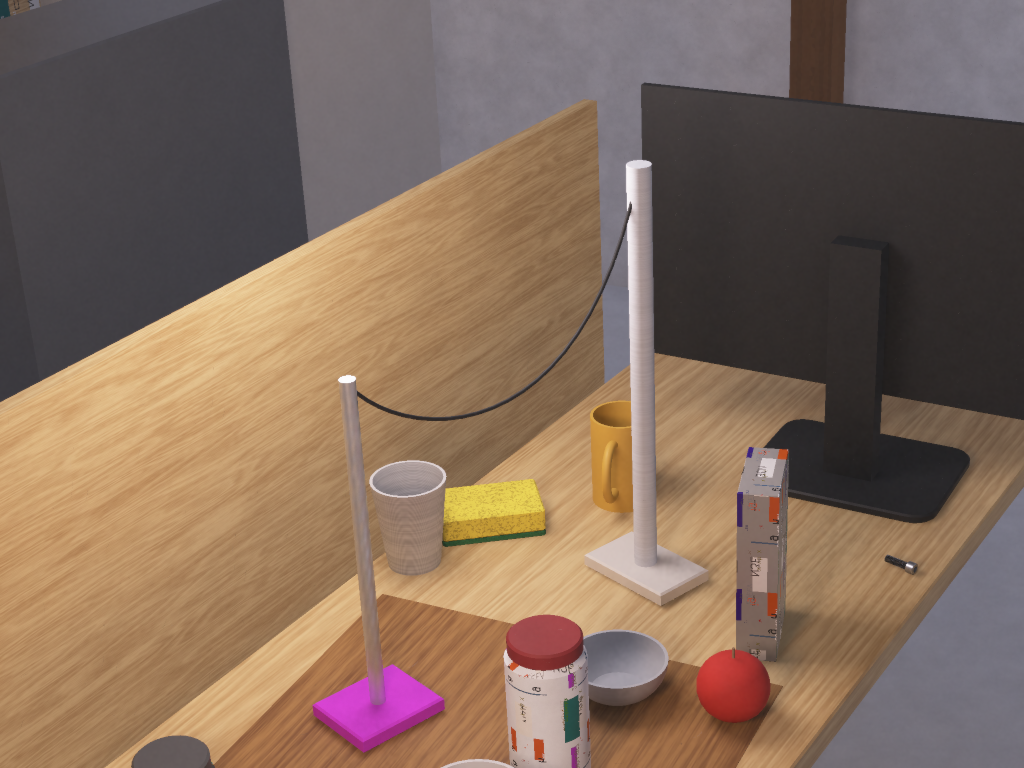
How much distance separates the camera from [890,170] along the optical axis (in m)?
1.807

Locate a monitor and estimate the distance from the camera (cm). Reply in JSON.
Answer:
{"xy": [843, 272], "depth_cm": 185.0}

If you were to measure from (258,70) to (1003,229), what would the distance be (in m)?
1.563

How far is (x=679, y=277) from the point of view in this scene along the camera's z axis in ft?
6.503

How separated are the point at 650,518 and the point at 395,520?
0.842 ft

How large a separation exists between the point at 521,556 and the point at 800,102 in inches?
21.69

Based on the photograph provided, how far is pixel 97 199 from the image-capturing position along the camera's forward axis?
2726mm

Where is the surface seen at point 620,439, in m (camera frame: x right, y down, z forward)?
(0.115, 0.059, 1.880)

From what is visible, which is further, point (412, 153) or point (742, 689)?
point (412, 153)

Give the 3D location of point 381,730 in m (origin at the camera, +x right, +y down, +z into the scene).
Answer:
(-0.115, 0.305, 1.562)

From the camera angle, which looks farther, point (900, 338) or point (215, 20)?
point (215, 20)

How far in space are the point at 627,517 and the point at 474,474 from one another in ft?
1.391

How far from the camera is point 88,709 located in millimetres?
1759

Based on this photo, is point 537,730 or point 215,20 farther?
point 215,20

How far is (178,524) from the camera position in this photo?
1818mm

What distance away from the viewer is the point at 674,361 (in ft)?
7.418

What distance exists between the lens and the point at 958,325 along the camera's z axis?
183.8 cm

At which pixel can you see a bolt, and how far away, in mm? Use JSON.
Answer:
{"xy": [905, 565], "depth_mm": 1780}

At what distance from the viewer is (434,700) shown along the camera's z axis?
1.597 metres
